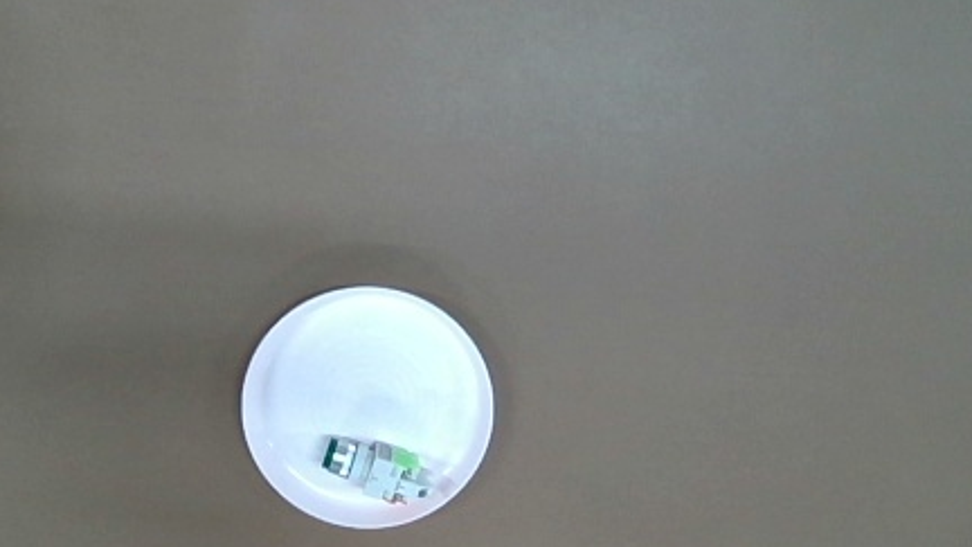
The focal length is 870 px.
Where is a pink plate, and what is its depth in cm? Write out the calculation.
Position in the image: (349, 372)
Endpoints: (241, 407), (493, 407)
Size in the image = 493 - 241 = 252 px
Real size ≈ 18.5 cm
Depth = focal length · real size / size in the image = 870 · 18.5 / 252 = 63.9 cm
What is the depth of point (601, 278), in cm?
64.2
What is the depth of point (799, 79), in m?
0.619
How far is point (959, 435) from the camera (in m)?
0.667
